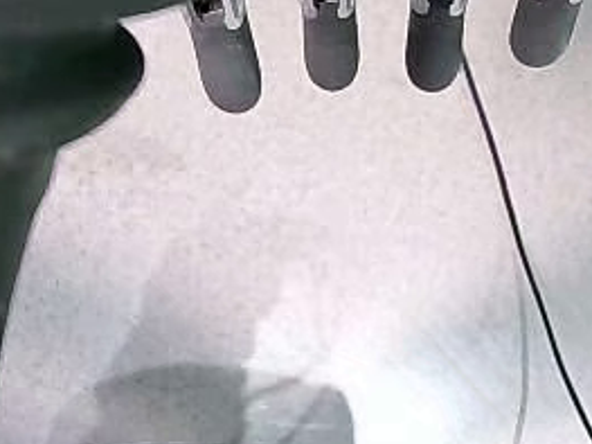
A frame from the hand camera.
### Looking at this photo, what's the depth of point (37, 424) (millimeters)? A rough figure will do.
Roughly 486mm from the viewpoint.

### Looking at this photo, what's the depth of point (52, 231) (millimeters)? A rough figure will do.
Roughly 500mm from the viewpoint.

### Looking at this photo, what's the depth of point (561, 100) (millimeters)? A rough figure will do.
Roughly 521mm from the viewpoint.

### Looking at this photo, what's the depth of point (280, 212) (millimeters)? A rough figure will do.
Roughly 508mm from the viewpoint.

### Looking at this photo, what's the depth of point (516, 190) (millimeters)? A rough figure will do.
Roughly 510mm from the viewpoint.

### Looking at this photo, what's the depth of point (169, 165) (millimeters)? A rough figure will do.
Roughly 510mm from the viewpoint.

